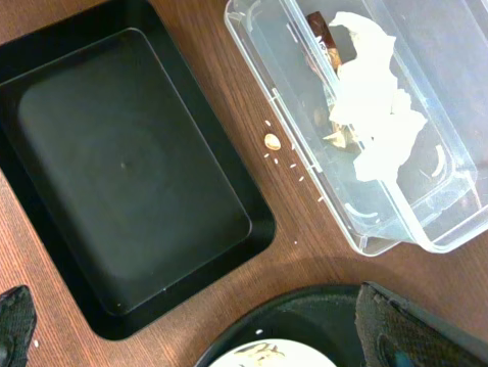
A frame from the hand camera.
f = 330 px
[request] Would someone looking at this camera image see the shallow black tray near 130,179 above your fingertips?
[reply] Yes
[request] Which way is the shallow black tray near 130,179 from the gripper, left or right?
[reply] Left
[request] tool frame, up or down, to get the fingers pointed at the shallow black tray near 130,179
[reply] Down
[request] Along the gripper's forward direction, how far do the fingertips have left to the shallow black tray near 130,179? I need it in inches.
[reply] Approx. 8.9 in
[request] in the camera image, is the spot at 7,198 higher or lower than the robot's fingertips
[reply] Higher
